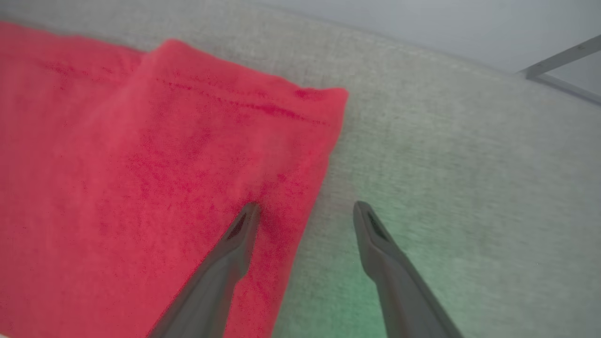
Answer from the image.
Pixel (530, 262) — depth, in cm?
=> around 14.1 centimetres
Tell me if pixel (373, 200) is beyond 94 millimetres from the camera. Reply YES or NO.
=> YES
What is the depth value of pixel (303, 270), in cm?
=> around 12.9 centimetres
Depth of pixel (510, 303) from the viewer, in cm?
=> around 13.8 centimetres
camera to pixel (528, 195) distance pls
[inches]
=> around 5.6 inches
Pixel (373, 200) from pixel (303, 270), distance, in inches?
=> around 2.3 inches
